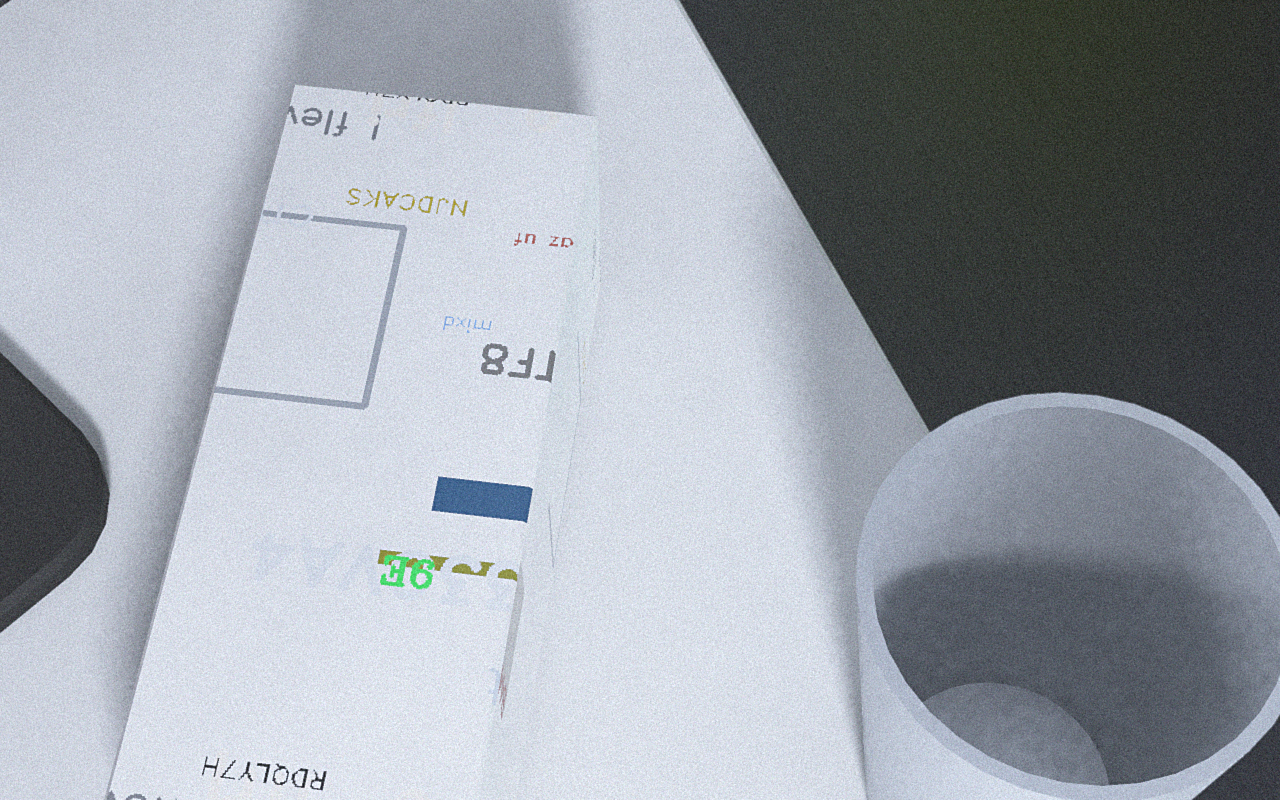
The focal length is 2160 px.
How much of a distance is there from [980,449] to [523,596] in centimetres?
10.1

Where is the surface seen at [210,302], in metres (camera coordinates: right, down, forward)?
(-0.110, -0.025, 0.551)

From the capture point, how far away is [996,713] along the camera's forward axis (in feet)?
1.611

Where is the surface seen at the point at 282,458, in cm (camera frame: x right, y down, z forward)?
(-7.4, 1.2, 44.8)

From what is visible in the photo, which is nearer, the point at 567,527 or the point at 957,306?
the point at 567,527

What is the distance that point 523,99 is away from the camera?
1.915 ft

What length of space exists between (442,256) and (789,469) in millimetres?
108

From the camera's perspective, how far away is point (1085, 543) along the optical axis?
44.4 cm

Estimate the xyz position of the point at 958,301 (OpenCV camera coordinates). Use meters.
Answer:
(0.193, -0.060, 1.305)

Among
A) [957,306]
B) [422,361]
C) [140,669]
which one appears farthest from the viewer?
[957,306]

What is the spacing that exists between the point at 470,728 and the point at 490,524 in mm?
44

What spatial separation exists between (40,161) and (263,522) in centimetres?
17.9

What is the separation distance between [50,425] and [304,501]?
108mm

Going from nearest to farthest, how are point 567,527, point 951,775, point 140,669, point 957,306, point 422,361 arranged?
1. point 951,775
2. point 140,669
3. point 422,361
4. point 567,527
5. point 957,306

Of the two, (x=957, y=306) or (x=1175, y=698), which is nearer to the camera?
(x=1175, y=698)

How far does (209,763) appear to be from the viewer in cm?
41.5

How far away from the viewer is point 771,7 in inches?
55.91

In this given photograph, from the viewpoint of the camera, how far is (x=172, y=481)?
0.525 m

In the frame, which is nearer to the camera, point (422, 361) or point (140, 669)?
point (140, 669)

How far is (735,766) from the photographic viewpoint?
1.603ft

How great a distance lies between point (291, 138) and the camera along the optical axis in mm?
490

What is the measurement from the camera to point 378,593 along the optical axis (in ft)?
1.420

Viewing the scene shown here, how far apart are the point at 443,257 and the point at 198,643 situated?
102 millimetres
